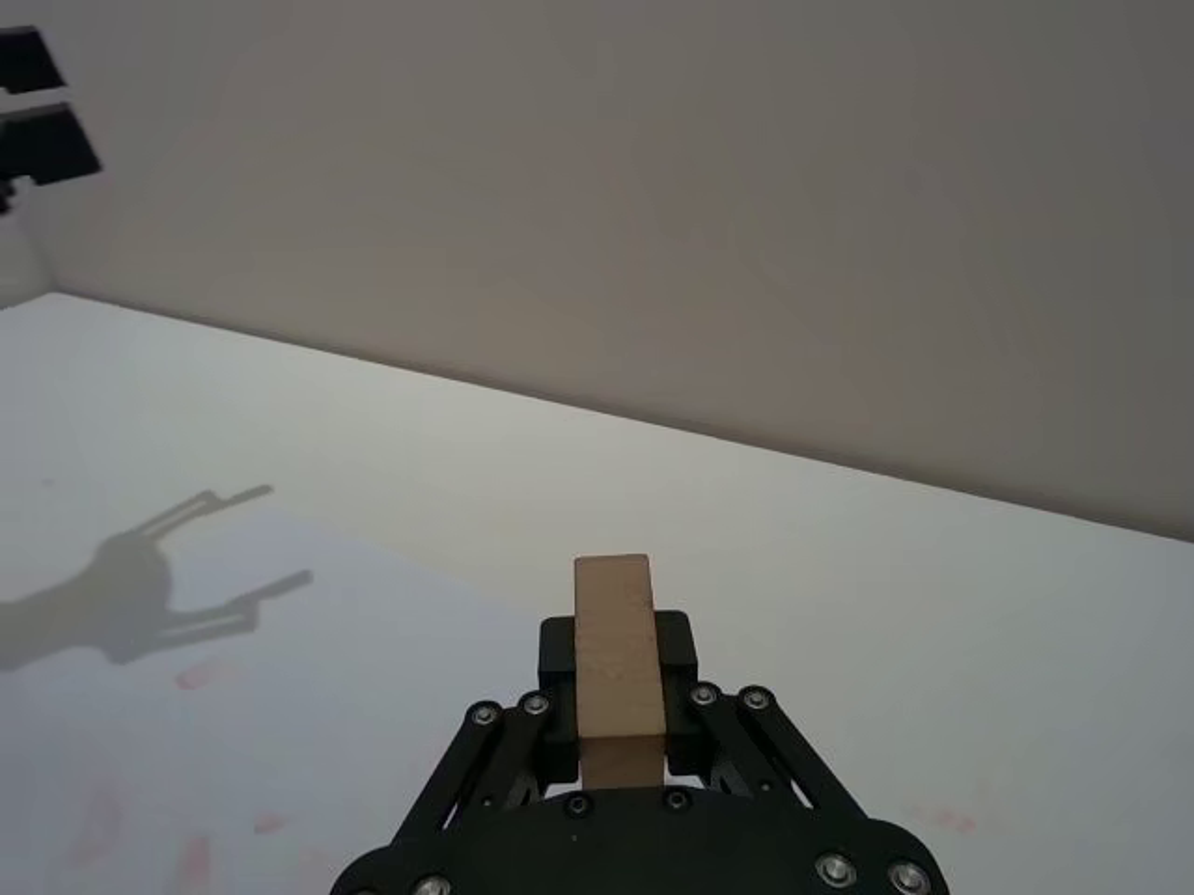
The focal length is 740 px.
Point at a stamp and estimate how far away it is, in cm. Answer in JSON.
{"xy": [612, 608], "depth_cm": 15.6}
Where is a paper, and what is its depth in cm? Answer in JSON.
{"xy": [224, 746], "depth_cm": 28.1}
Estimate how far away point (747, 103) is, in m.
0.341
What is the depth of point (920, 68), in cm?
30.0
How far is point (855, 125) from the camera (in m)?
0.326
